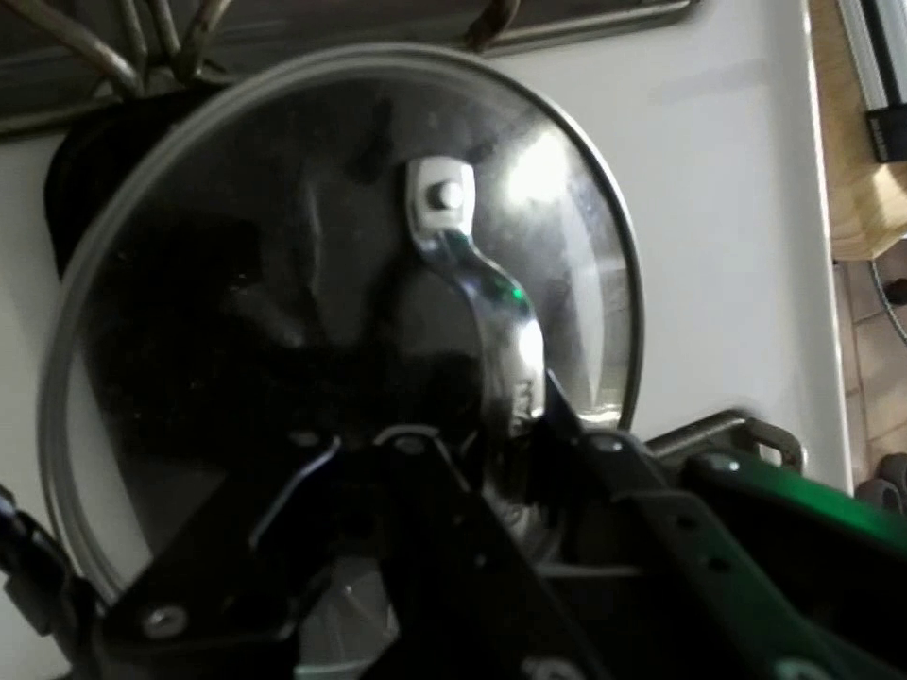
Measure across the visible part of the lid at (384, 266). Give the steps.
Physical size ≈ 15.9 cm
Opposite edges: (44, 382), (615, 189)
Size in pixels = √((615 − 44)² + (382 − 189)²) = 603 px
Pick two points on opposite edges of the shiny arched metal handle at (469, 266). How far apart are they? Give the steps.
Physical size ≈ 6.6 cm
Opposite edges: (429, 157), (529, 430)
Size in pixels = √((529 − 429)² + (430 − 157)²) = 291 px
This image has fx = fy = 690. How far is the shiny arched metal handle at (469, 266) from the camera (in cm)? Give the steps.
Distance = focal length × physical size ÷ size in pixels = 690 × 6.6 ÷ 291 = 15.6 cm
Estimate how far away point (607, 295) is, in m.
0.203
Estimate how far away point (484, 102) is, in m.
0.177
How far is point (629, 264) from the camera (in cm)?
20.5
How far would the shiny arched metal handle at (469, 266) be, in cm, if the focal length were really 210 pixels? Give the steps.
Distance = focal length × physical size ÷ size in pixels = 210 × 6.6 ÷ 291 = 4.8 cm
